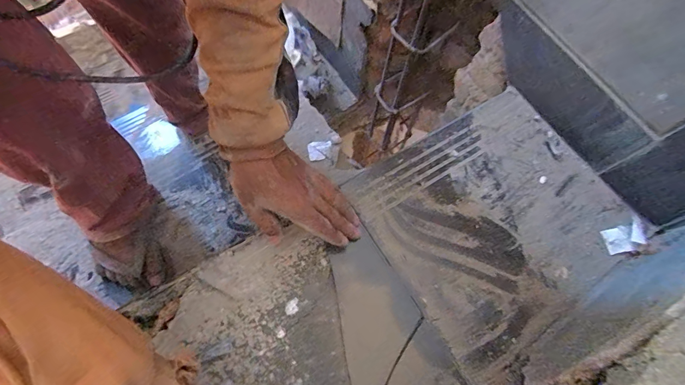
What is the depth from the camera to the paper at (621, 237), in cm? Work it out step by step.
Edge pixels: (606, 247), (647, 227)
Physical size parallel to the image plane ≈ 5.6 cm
Size in pixels = √((647 − 606)² + (247 − 227)²) = 46 px
Focal length ≈ 370 px
Depth = focal length × physical size ÷ size in pixels = 370 × 5.6 ÷ 46 = 45.0 cm
